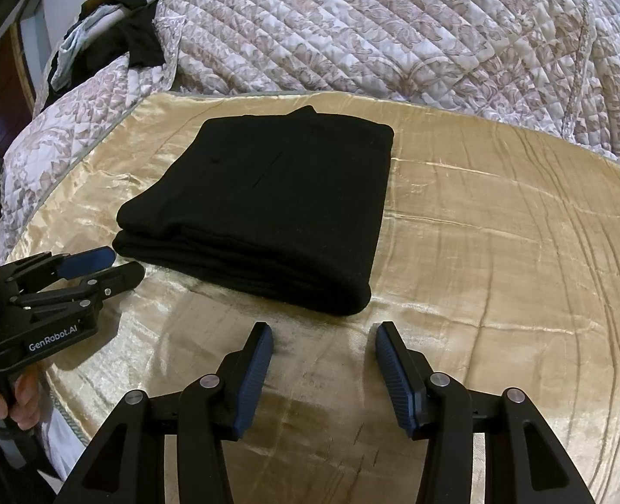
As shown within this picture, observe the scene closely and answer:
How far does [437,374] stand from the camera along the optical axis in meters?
0.073

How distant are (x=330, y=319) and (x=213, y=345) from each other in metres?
0.061

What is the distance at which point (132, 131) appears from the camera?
14.17 inches

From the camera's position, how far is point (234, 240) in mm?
128

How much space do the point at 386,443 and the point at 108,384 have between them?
0.503 feet

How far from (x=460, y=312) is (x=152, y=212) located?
0.196 metres

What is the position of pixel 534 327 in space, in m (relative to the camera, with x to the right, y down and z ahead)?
(0.117, 0.038, 0.098)

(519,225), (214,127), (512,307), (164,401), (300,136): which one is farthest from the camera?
(214,127)

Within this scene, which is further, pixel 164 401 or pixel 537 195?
pixel 537 195

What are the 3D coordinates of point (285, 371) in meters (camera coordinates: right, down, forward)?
(-0.011, 0.053, 0.109)

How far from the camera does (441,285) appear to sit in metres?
0.128

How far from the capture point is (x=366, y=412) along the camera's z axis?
9.2 cm

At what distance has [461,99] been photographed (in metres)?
0.318

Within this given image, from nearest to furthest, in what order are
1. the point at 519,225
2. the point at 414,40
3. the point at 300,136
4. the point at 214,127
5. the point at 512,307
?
1. the point at 512,307
2. the point at 519,225
3. the point at 300,136
4. the point at 214,127
5. the point at 414,40

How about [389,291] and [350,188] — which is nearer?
[389,291]

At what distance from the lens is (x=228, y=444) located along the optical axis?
0.089 meters

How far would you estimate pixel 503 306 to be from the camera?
0.367 feet

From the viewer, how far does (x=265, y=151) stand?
0.641 feet

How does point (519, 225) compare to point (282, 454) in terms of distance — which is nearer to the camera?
point (282, 454)

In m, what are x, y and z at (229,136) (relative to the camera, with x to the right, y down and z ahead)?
(-0.076, -0.108, 0.226)

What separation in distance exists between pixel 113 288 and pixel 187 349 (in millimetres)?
74

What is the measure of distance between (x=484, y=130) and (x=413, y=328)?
0.281 metres
